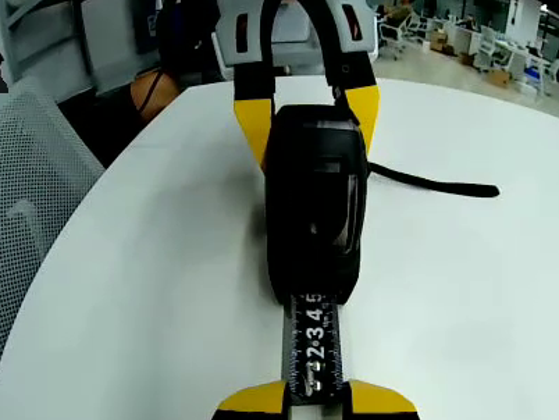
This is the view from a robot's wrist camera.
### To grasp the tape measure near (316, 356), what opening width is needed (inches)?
1 inch

